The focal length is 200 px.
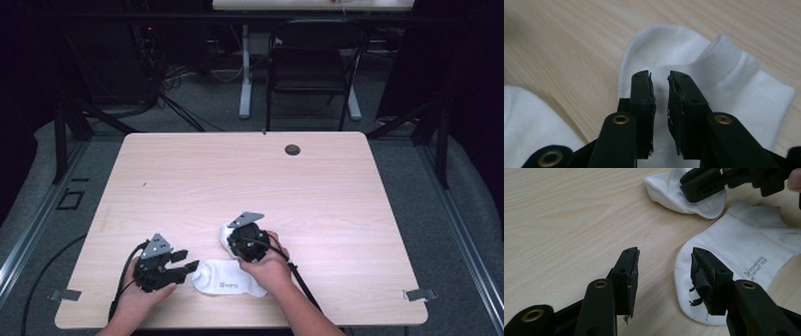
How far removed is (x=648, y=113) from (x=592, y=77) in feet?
0.246

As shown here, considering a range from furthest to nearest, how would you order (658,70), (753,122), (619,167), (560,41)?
(560,41), (753,122), (658,70), (619,167)

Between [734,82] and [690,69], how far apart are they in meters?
0.036

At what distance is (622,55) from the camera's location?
0.470 feet

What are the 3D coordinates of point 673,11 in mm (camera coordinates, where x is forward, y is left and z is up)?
(161, -16, 58)

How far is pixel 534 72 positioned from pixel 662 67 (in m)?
0.091

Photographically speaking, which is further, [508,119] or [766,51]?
[766,51]

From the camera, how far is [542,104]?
0.372ft

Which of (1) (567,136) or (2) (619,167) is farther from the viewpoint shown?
(1) (567,136)

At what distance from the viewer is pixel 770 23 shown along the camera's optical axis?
0.160 meters

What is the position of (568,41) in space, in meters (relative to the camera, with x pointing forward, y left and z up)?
(0.146, 0.063, 0.031)

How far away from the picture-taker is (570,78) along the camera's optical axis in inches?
5.28

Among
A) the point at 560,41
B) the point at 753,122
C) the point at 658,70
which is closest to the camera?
the point at 658,70

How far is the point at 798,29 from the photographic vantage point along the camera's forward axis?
158 millimetres

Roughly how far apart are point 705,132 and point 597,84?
86mm

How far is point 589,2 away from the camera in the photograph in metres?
0.163

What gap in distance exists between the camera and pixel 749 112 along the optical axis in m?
0.129

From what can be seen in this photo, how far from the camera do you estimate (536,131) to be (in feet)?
0.355

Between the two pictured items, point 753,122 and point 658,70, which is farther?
point 753,122

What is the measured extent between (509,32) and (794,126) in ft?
0.676

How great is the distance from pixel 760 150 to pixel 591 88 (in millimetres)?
103

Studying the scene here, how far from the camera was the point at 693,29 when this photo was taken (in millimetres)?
154

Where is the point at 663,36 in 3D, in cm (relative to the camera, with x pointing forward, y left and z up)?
(11.8, -0.6, 2.7)
